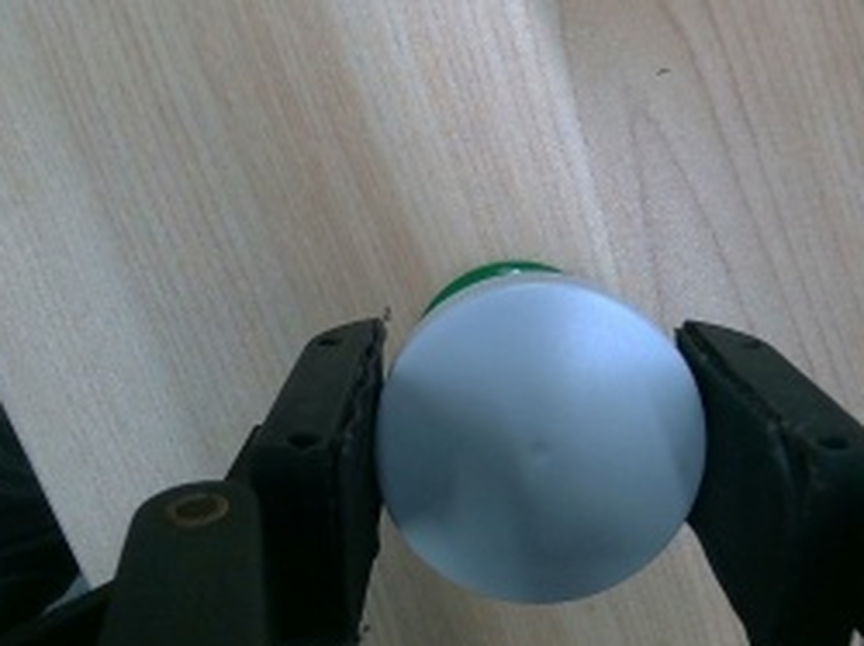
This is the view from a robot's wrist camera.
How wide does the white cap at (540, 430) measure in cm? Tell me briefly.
Roughly 3.8 centimeters.

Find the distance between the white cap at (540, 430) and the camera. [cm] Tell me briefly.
8.5 centimeters from the camera.

